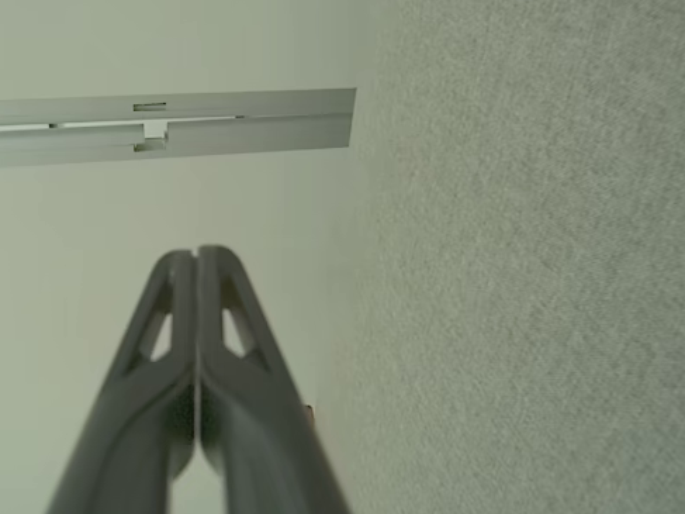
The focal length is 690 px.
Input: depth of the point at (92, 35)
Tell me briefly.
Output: The distance from the camera to the point at (92, 35) is 65.2cm.
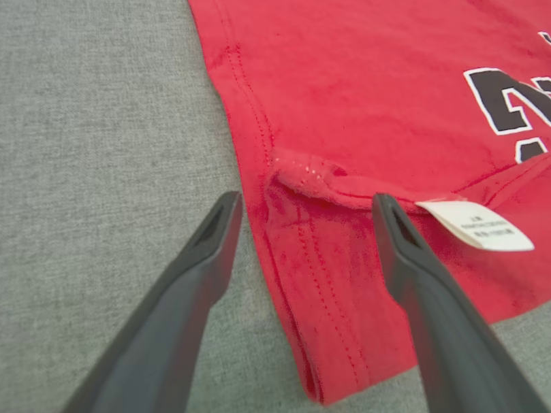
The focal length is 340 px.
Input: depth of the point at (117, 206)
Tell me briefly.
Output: The distance from the camera to the point at (117, 206) is 12.8cm.
